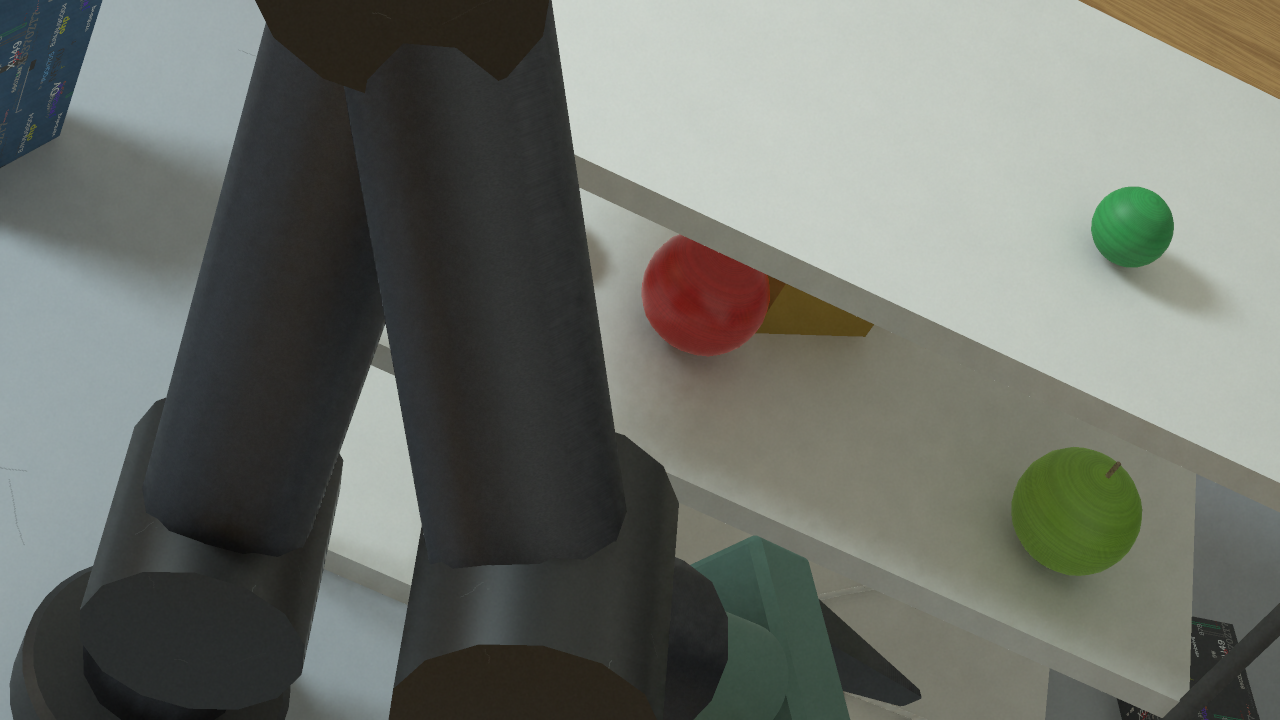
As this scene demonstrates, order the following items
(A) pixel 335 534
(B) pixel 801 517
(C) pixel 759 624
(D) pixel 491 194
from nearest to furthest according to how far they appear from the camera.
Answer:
1. (D) pixel 491 194
2. (C) pixel 759 624
3. (B) pixel 801 517
4. (A) pixel 335 534

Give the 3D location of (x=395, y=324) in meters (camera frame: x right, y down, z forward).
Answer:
(-0.080, -0.012, 0.766)

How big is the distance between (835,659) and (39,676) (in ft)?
1.133

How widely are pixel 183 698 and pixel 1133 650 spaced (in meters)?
0.447

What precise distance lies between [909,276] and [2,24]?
46.7 cm

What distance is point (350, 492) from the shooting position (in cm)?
117.8

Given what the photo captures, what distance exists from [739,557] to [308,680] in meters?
0.271

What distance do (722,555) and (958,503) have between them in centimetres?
21.8

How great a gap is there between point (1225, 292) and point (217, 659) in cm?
48.1

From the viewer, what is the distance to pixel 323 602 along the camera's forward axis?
3.764 feet

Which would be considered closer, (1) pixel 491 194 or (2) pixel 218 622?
(1) pixel 491 194

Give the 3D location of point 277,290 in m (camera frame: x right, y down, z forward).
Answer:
(-0.127, -0.024, 0.822)

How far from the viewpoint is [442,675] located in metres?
0.768

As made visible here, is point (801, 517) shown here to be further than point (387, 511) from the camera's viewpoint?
No

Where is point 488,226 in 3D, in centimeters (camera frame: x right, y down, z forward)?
(-4.8, -4.2, 73.9)

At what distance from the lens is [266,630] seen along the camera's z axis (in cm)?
93.9

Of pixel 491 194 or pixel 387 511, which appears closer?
pixel 491 194

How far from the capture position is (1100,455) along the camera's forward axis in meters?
1.110

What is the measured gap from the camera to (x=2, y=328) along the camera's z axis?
1177 millimetres

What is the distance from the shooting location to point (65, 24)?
1.191 meters

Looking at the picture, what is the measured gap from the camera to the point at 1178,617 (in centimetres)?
114.1

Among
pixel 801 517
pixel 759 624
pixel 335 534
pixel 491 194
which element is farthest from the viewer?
pixel 335 534

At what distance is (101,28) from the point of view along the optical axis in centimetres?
134.3
